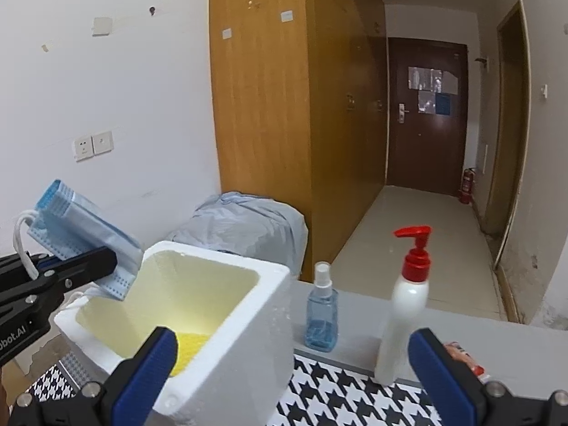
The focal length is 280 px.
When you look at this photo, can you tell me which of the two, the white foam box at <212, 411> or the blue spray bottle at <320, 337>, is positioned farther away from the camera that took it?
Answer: blue spray bottle
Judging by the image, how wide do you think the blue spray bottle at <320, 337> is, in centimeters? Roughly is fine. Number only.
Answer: 4
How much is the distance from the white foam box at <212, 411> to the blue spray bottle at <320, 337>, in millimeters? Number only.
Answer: 217
